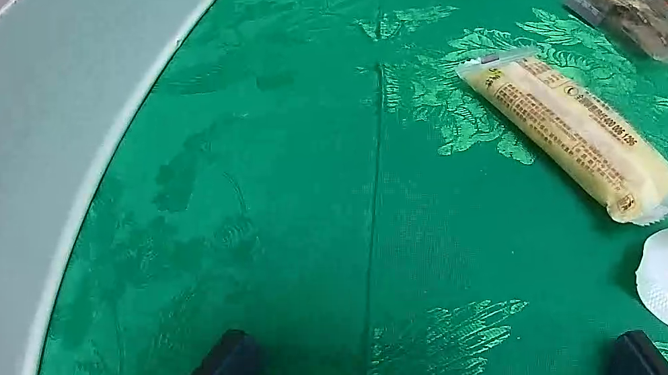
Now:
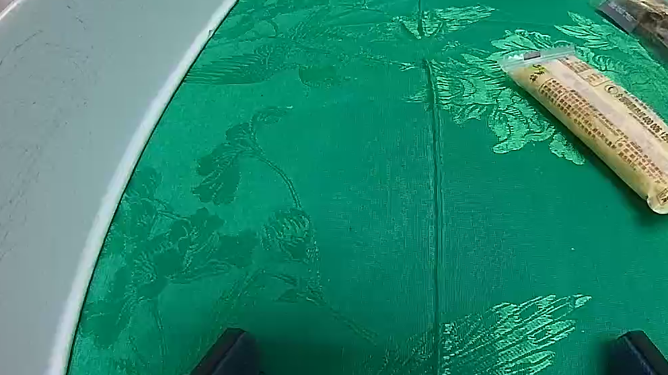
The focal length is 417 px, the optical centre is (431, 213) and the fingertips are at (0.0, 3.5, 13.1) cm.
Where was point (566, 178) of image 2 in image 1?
[512, 179]
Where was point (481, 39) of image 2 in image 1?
[439, 39]
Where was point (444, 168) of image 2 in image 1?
[386, 172]
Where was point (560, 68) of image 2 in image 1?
[517, 71]
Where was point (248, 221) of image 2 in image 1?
[199, 228]
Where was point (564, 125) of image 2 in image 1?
[517, 127]
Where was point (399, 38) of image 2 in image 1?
[357, 41]
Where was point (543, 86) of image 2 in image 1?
[499, 91]
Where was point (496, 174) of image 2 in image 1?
[439, 176]
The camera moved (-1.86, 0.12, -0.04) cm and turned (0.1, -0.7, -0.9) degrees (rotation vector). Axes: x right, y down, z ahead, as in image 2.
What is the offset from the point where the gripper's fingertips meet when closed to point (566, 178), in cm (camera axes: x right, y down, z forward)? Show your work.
Match in image 1: (512, 179)
Lens distortion: too large to triangulate
Estimated depth ≈ 14.7 cm
Right of the camera ≈ 5.0 cm
Down from the camera ≈ -1.3 cm
Offset = (right, down, depth) - fingertips = (5.0, -1.3, 14.7) - (0.0, 3.5, 13.1) = (5.0, -4.8, 1.6) cm
Would closing now pinch that exact spot? no
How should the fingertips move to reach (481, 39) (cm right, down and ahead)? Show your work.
Match in image 1: (439, 39)
Lens distortion: too large to triangulate
Estimated depth ≈ 20.6 cm
Right of the camera ≈ 2.7 cm
Down from the camera ≈ -9.3 cm
Offset = (right, down, depth) - fingertips = (2.7, -9.3, 20.6) - (0.0, 3.5, 13.1) = (2.7, -12.8, 7.5) cm
Would closing now pinch that exact spot? no
